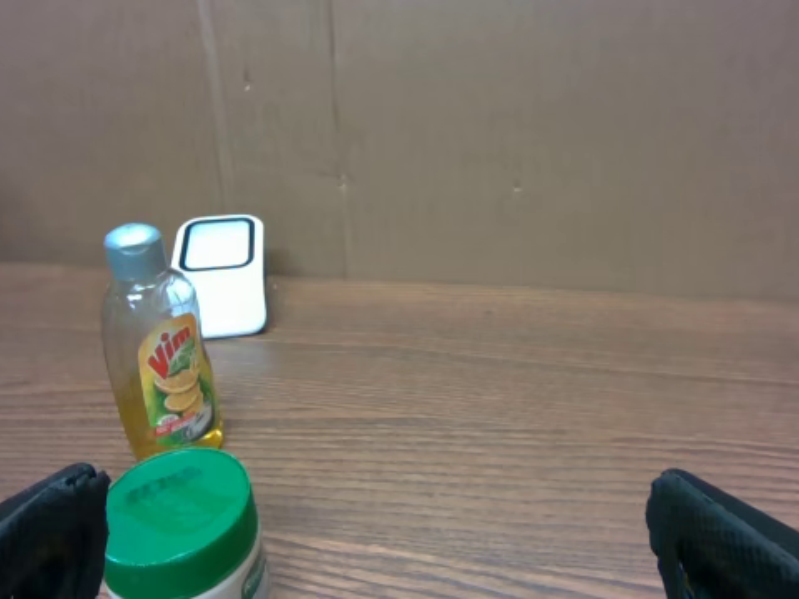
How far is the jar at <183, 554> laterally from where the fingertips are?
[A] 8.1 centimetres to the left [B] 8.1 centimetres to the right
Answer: A
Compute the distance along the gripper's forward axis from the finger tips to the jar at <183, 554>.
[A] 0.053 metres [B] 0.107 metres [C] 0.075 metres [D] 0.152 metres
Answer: C
